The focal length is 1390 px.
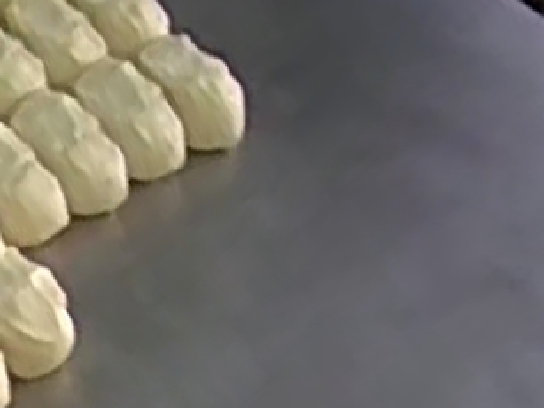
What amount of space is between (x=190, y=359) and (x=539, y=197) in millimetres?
237

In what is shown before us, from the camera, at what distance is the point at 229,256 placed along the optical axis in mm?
739

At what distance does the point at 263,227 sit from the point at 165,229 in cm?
5.3

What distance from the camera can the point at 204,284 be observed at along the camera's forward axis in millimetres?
722

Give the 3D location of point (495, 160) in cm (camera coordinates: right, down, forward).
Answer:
(12.4, -2.4, 80.9)

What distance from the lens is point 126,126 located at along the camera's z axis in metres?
0.73

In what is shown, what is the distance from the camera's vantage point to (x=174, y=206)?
2.509ft

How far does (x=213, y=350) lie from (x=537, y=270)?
0.606 feet

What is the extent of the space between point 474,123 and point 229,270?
0.18 m

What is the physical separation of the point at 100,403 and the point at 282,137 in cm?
20.3

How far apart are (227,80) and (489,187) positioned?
15.7 cm

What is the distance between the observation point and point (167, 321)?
703mm

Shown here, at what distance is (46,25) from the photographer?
77.2 cm

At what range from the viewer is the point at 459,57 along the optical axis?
84.2cm

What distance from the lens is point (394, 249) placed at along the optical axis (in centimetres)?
74.8

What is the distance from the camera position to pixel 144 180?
75.1cm

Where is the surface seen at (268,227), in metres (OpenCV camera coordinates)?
(-0.002, 0.013, 0.756)

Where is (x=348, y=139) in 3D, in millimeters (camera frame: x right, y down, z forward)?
(41, -36, 788)
